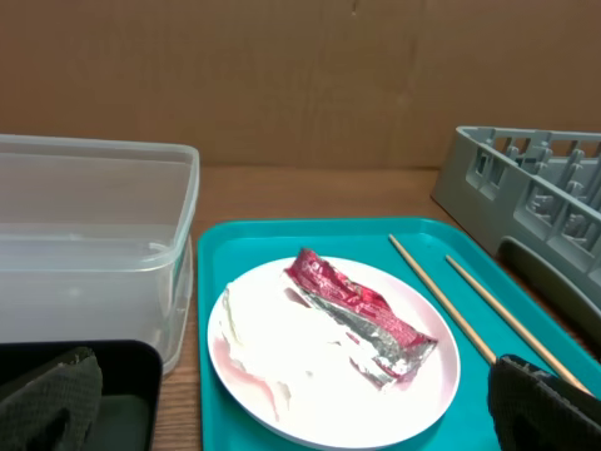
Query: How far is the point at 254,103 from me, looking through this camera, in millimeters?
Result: 565 millimeters
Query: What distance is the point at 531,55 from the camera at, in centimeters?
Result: 61.2 centimeters
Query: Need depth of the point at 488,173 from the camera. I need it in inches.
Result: 19.1 inches
